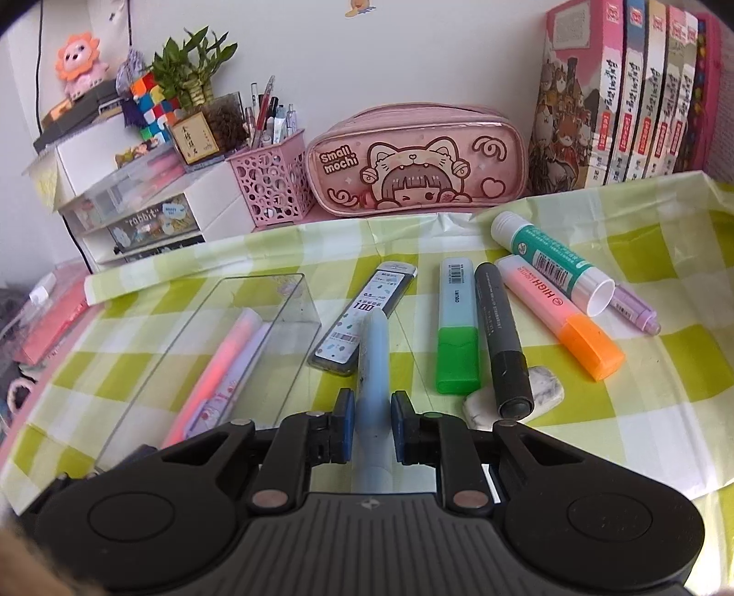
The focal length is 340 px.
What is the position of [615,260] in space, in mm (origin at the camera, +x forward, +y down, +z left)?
(220, -47, -198)

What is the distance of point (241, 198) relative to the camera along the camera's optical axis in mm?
379

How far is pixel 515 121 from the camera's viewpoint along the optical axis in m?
0.325

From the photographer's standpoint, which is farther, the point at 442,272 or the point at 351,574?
the point at 442,272

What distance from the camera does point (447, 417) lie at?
95 millimetres

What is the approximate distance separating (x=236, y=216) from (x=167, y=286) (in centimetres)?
11.6

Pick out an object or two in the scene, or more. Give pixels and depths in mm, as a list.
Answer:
- pink pen holder [271, 183]: 361 mm
- white eraser [545, 385]: 153 mm
- orange highlighter [559, 312]: 184 mm
- glue stick [550, 261]: 206 mm
- green highlighter [456, 330]: 190 mm
- tray [293, 298]: 203 mm

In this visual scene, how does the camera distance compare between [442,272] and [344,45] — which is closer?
[442,272]

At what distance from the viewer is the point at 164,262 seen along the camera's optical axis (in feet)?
1.018

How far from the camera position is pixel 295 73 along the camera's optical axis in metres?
0.325

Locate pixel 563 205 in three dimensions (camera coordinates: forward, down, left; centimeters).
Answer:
(23.2, -9.1, -15.5)

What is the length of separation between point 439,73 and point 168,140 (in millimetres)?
331

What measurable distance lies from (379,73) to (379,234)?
0.204m

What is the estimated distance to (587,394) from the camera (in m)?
0.153

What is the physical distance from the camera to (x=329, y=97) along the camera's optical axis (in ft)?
1.131

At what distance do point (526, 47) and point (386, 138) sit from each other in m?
0.209

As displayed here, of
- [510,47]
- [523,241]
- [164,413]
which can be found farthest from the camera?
[510,47]

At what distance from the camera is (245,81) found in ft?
1.092
